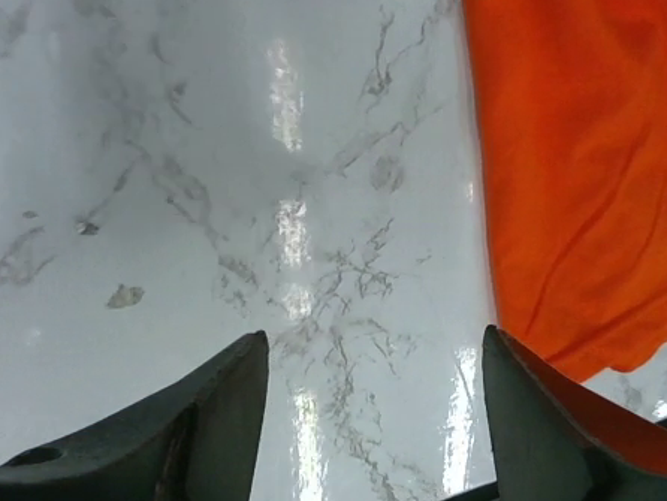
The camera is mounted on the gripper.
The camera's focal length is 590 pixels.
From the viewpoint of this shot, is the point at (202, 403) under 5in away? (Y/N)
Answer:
Y
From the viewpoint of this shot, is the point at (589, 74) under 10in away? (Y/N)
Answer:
Y
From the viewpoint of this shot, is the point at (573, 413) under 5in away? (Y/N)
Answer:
Y
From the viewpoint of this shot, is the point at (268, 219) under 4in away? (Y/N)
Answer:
N
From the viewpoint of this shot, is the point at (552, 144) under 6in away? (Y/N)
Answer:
N
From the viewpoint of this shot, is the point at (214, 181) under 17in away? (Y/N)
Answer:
Y
